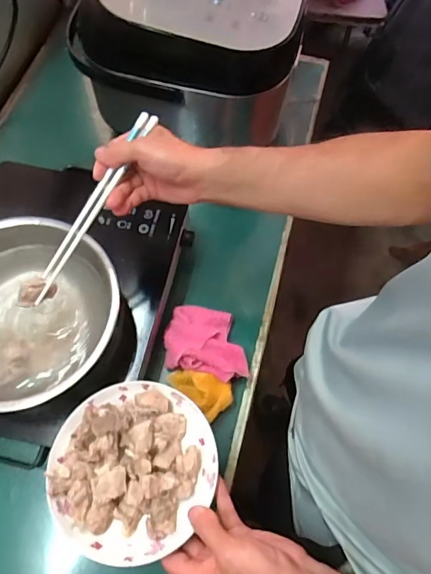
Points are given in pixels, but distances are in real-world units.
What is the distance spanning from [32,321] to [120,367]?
0.159 metres

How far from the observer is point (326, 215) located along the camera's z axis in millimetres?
456

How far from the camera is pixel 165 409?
488 millimetres

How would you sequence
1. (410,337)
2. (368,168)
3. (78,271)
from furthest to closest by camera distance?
1. (78,271)
2. (368,168)
3. (410,337)

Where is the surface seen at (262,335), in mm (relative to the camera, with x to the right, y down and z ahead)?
(72, 74, 656)

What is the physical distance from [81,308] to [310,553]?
385 mm

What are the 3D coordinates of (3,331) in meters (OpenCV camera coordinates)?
(-0.276, 0.058, 0.564)

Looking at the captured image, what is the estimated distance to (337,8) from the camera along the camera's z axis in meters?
1.826

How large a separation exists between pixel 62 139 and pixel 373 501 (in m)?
0.757

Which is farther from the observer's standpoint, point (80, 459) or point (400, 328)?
point (80, 459)

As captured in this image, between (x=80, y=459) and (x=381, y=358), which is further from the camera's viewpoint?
(x=80, y=459)

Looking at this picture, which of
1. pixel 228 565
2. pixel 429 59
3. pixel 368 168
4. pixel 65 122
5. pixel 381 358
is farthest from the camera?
pixel 429 59

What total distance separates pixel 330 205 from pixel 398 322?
17.1 cm

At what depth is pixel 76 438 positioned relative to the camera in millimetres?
470

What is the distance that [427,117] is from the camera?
63.25 inches

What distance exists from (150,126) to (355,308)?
31.0 cm

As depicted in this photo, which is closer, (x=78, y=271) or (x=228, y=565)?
(x=228, y=565)

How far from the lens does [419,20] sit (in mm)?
1471

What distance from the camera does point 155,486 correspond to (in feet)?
1.435

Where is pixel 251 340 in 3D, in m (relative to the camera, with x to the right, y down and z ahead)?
(0.104, 0.156, 1.260)

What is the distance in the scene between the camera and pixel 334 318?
484mm

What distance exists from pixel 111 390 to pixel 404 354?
0.327 m

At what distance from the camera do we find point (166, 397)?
19.54 inches
